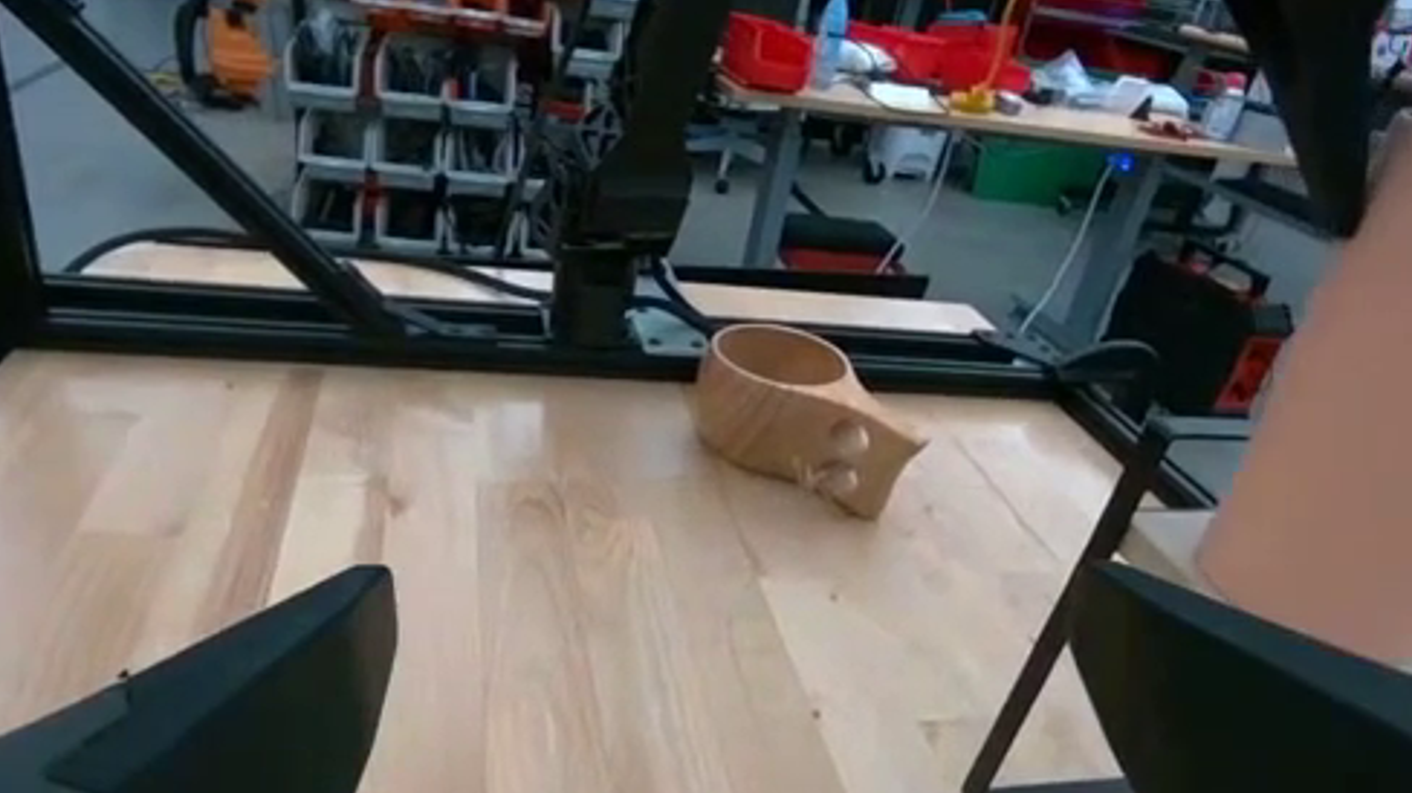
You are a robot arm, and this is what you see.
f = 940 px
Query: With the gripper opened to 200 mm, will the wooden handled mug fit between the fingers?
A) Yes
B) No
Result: A)
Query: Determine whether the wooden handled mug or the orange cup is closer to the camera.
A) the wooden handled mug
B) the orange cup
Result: B)
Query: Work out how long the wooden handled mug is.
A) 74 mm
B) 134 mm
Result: B)
